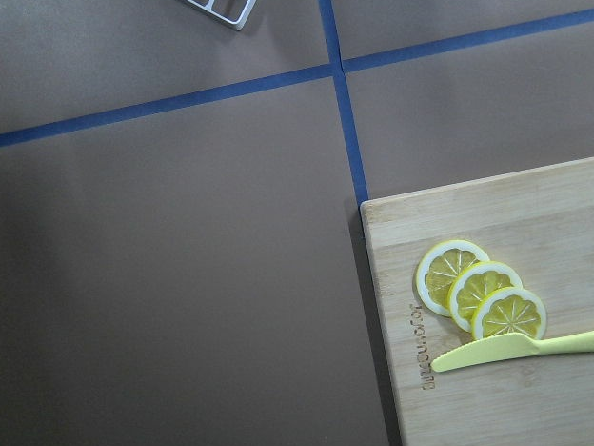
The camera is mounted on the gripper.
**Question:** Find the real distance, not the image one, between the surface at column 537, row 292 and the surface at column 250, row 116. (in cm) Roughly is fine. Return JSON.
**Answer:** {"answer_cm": 26}

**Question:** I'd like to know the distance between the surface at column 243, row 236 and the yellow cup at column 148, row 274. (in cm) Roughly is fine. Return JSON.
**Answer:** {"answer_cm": null}

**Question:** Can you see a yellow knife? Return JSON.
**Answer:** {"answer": true}

